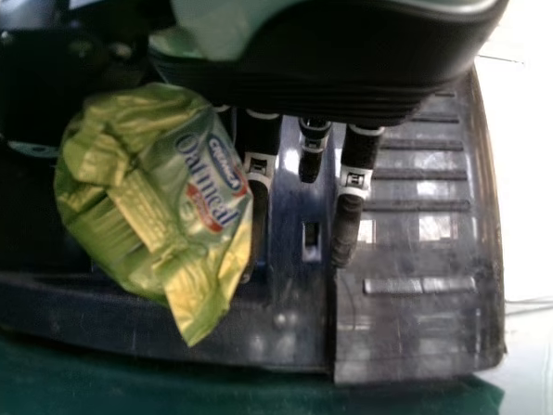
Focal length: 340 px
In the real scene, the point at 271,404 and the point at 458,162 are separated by 165 mm, point to point.
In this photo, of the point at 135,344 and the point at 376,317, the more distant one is the point at 135,344.
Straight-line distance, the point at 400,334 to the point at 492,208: 86 mm.
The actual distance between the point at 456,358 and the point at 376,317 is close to 52 mm.
